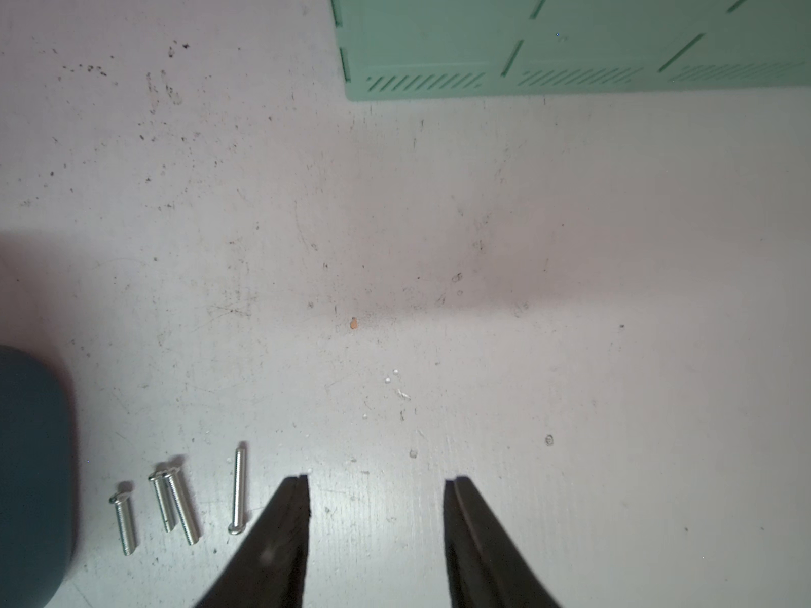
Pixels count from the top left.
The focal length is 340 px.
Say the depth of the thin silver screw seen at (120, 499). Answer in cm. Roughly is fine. 19 centimeters
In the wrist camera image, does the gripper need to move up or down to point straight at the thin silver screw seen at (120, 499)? down
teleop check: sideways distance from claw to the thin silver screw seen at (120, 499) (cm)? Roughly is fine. 15 centimeters left
